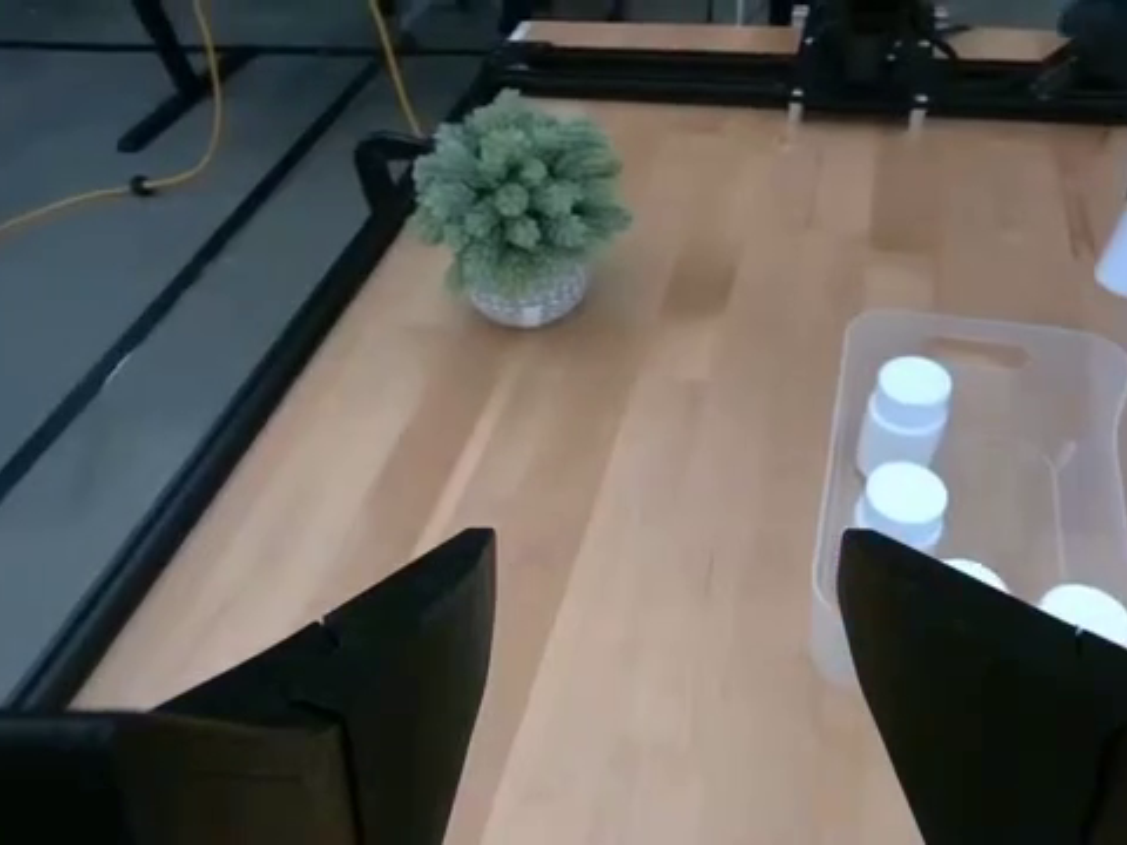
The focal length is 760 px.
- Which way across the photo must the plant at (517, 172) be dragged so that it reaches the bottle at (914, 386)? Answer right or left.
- Right
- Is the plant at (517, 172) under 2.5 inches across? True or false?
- False
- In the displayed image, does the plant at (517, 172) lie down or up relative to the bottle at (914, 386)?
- Up
